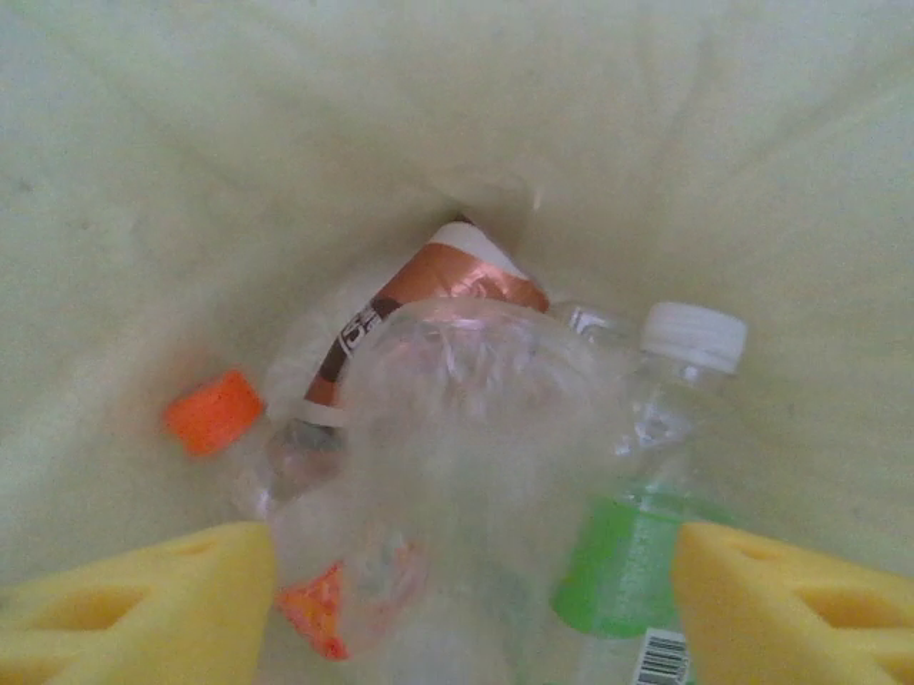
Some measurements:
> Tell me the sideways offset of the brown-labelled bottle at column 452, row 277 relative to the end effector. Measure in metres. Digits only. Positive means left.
0.007
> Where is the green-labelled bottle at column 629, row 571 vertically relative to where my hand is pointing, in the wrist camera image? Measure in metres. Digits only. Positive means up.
-0.061
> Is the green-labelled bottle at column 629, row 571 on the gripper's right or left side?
right
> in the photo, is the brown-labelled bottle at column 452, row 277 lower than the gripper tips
no
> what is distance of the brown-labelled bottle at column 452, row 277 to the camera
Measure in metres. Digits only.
0.210
